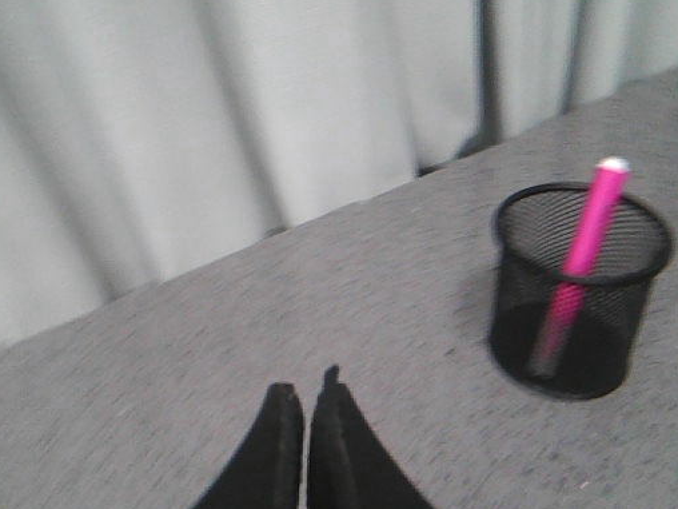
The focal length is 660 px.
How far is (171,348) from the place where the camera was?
44.0cm

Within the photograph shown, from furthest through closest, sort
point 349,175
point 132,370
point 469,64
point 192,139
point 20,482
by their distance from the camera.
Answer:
point 469,64 → point 349,175 → point 192,139 → point 132,370 → point 20,482

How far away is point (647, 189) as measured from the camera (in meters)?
0.540

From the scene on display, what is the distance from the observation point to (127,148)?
42.8 cm

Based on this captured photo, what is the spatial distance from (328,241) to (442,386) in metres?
0.164

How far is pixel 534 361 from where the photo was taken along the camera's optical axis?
1.277 feet

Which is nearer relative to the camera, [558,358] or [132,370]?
[558,358]

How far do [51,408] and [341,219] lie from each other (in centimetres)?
25.7

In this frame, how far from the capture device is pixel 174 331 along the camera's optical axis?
1.484ft

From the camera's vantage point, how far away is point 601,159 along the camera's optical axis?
1.892 ft

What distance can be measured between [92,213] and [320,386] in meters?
0.205

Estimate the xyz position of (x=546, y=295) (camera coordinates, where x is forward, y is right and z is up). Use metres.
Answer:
(0.352, 0.108, -0.022)

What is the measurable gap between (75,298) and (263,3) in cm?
24.1

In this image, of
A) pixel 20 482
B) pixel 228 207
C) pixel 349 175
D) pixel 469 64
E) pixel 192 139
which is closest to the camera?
pixel 20 482

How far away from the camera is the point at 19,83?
39.2cm

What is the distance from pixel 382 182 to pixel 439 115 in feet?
0.318

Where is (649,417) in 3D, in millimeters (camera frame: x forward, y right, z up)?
(376, 171, -90)

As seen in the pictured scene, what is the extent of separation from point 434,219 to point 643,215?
18.8cm

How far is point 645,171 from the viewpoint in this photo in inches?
22.00

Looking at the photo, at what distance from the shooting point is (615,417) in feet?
1.239

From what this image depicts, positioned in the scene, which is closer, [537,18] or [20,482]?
[20,482]

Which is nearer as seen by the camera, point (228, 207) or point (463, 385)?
point (463, 385)

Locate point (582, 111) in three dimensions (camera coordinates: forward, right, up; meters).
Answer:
(0.639, 0.231, 0.136)
